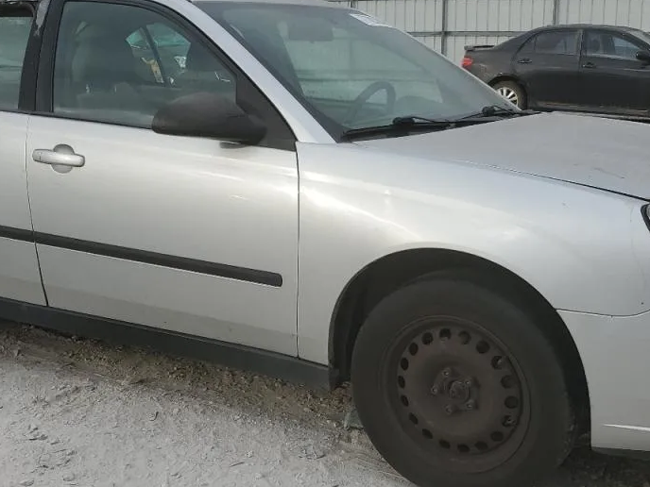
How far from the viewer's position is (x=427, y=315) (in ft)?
9.17

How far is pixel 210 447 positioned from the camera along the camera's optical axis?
3.29 meters

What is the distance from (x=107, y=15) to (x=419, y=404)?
1.98 metres

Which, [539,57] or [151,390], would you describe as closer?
[151,390]

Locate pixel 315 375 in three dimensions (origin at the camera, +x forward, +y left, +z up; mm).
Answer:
(3095, 34, -452)

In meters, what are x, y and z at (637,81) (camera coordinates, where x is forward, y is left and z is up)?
(13.47, -4.60, 2.38)

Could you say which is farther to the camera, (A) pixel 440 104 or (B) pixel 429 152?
(A) pixel 440 104

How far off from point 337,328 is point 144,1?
154 centimetres

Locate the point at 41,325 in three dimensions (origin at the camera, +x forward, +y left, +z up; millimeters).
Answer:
(3773, 1189, -342)

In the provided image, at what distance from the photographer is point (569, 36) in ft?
46.0

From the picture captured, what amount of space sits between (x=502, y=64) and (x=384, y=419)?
40.4ft

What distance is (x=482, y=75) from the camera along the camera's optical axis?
14.5 metres

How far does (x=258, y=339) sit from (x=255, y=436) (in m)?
0.44

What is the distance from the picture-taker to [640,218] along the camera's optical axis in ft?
8.31

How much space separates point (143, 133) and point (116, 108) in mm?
211

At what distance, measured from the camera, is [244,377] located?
3.98 metres

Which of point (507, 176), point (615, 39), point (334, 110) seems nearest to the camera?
point (507, 176)

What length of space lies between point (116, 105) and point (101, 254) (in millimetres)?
577

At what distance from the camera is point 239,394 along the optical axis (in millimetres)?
3794

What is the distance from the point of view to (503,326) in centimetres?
266

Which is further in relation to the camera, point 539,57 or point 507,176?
point 539,57

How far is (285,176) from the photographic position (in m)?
3.00

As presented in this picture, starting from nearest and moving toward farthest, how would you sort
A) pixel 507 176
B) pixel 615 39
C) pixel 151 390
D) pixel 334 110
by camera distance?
pixel 507 176
pixel 334 110
pixel 151 390
pixel 615 39
